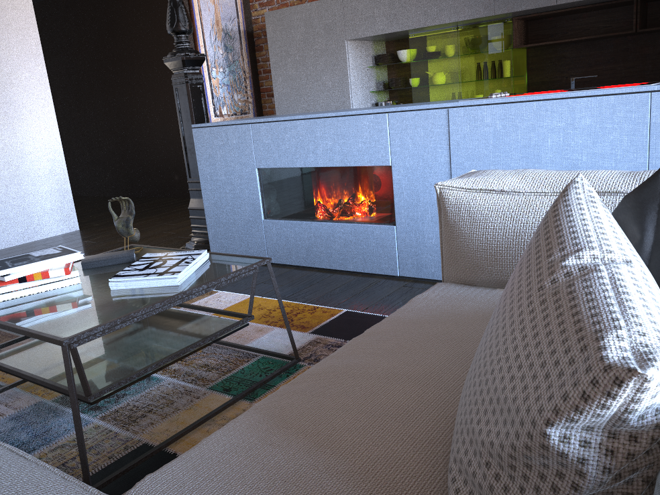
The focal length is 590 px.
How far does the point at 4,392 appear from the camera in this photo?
2.12m

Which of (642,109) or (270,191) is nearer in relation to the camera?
(642,109)

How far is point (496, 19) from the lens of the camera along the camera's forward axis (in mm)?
4937

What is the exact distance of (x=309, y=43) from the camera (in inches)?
224

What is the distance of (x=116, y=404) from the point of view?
194 cm

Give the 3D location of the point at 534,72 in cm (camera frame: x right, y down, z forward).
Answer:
(180, -154, 525)

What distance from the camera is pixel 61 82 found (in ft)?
24.7

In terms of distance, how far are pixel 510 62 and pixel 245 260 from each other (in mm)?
3824

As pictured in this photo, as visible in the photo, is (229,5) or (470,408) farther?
(229,5)

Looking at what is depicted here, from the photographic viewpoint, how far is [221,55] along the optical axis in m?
6.50

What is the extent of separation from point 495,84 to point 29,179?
4003 mm

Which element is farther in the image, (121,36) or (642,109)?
(121,36)

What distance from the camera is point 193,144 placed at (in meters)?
3.88

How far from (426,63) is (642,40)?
5.70 feet

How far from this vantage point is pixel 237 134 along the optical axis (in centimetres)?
339

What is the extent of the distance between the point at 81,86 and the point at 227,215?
4.75m

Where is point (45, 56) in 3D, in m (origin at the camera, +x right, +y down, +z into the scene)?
(-3.61, -2.43, 7.58)

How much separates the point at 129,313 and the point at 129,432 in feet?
1.39

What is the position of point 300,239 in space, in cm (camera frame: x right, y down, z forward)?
(-16, -4, 331)

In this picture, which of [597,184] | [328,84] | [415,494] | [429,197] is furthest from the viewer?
[328,84]

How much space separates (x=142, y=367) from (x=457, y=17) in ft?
13.4

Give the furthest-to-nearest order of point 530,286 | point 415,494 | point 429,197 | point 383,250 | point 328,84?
point 328,84, point 383,250, point 429,197, point 415,494, point 530,286

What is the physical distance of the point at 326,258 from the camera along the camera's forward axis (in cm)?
324
